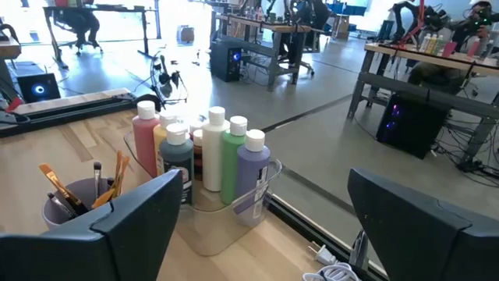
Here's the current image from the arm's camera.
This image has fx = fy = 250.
**Question for the scene: gripper goes 400 millimeters ahead in its facing direction — is the small pink bottle @ 146,120 still beyond it? (yes/no)**
No.

**Question for the scene: gripper goes 120 millimeters ahead in its facing direction — is the small purple paint bottle @ 253,152 still beyond it? (yes/no)**
Yes.

**Question for the scene: gripper goes 270 millimeters ahead in its facing direction — is the cup @ 82,187 still beyond it? (yes/no)**
No.

**Homework: in the wrist camera image, how far above or below the gripper axis is the cup @ 82,187? Report lengths in millimetres. Just the number. Positive means up.**
-107

**For alignment with the small purple paint bottle @ 253,152, what lateral step should the arm take? Report lengths in millimetres. Just the number. Use signs: + is left.**
3

